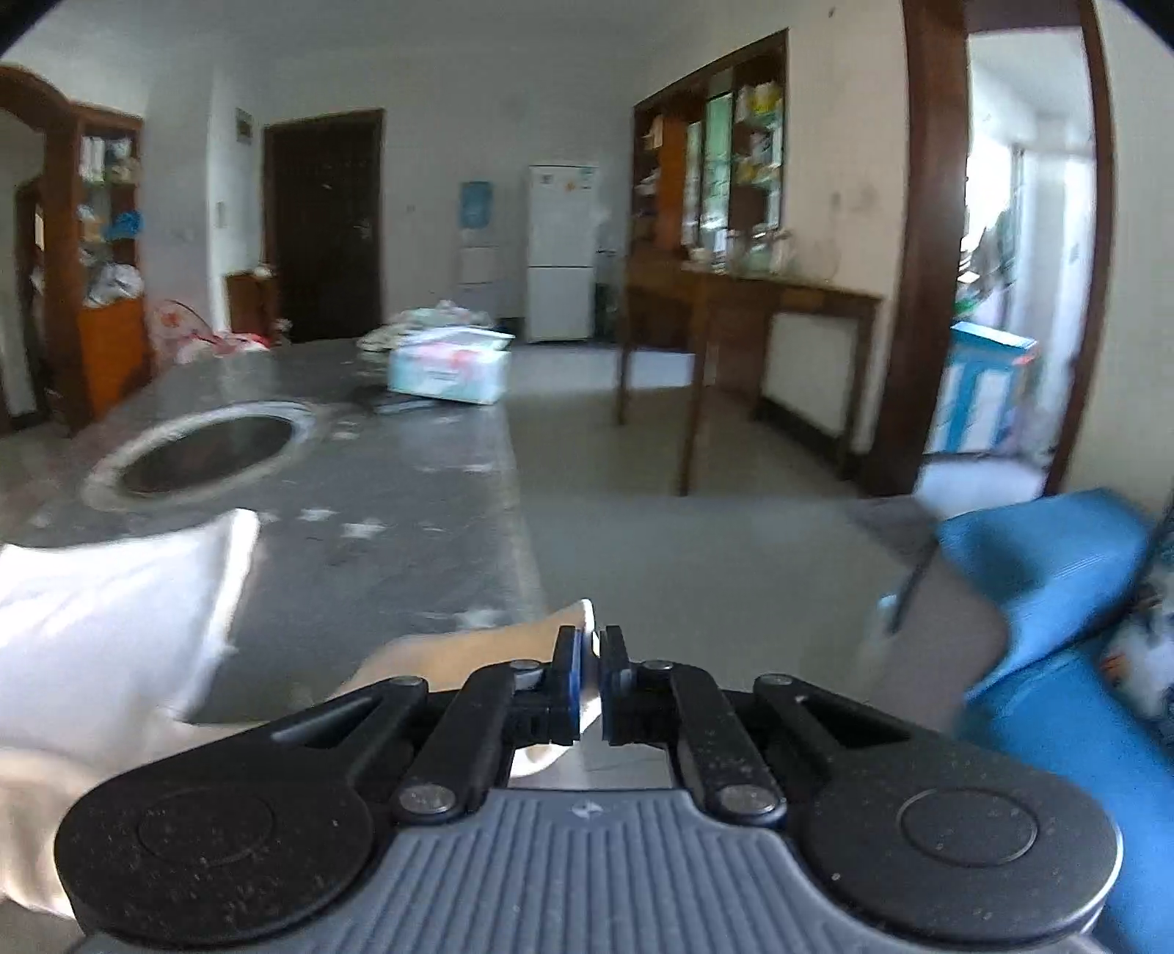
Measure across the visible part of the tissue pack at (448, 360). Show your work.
Actual size ≈ 8.6 cm
Edge pixels: (443, 400), (454, 327)
Size in the image = √((454 − 443)² + (400 − 327)²) = 74 px
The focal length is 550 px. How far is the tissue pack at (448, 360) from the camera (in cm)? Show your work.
Distance = focal length × actual size / size in the image = 550 × 8.6 / 74 = 63.9 cm
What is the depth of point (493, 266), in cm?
403.4
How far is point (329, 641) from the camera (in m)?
0.268
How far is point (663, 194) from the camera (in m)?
3.582
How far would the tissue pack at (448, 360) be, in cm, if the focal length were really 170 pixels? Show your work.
Distance = focal length × actual size / size in the image = 170 × 8.6 / 74 = 19.8 cm
